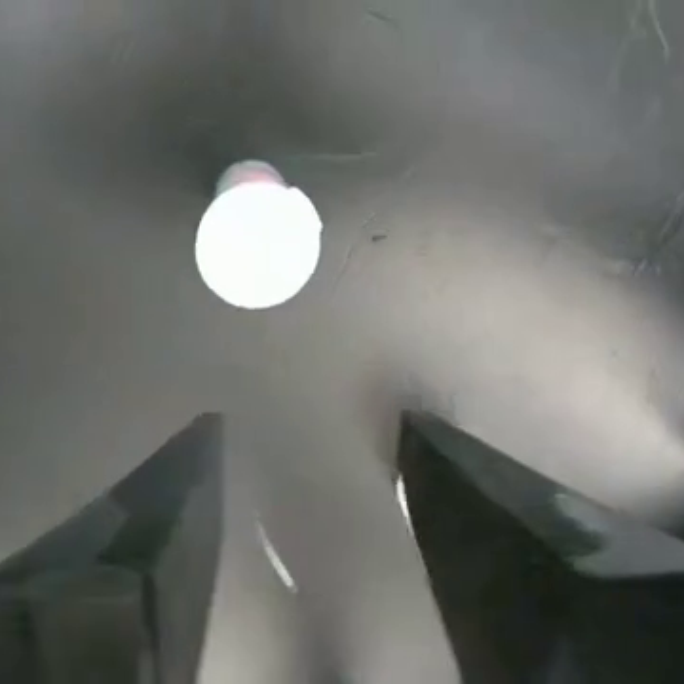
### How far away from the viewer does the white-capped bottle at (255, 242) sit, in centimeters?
The depth is 12.7 cm.

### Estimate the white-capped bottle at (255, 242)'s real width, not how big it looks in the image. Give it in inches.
Somewhere near 1.0 in.

